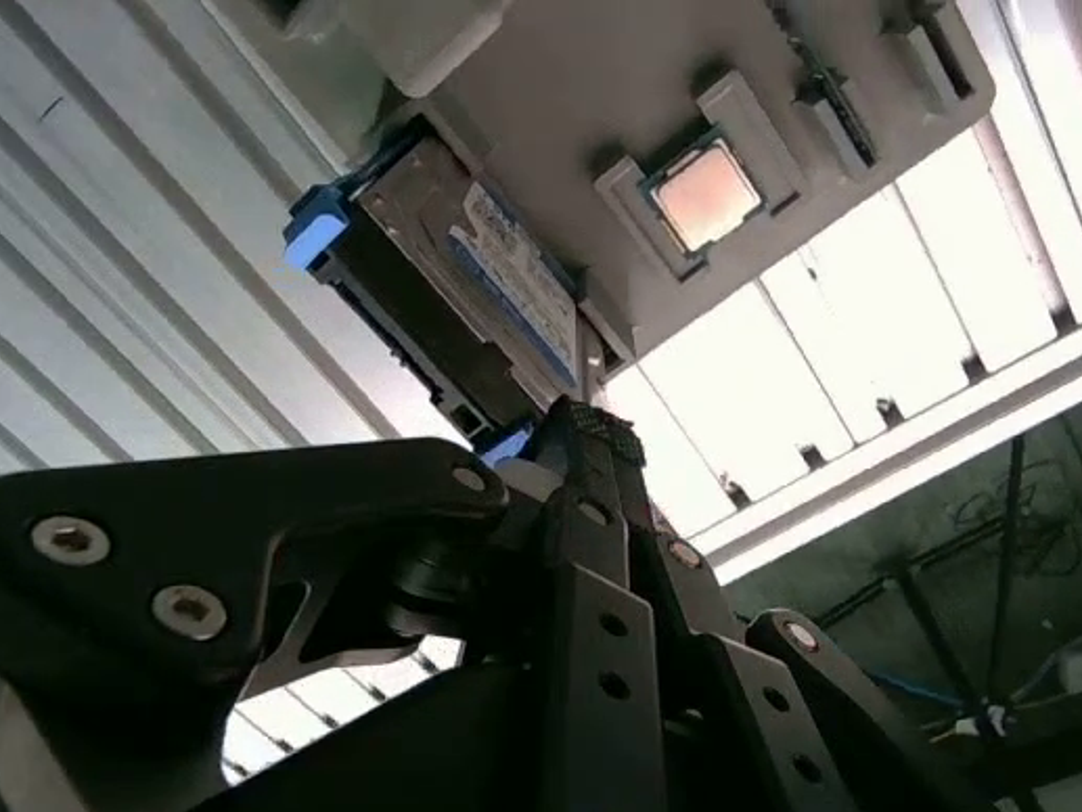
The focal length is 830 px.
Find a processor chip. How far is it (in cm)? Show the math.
Pixel: (706, 197)
Edges: (666, 221), (742, 169)
Span in pixels = √((742 - 666)² + (221 - 169)²) = 92 px
Real span ≈ 3.3 cm
Depth = focal length × real span / span in pixels = 830 × 3.3 / 92 = 29.8 cm
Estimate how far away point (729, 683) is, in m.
0.09
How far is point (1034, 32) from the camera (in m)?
0.30
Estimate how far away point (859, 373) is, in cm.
37.5
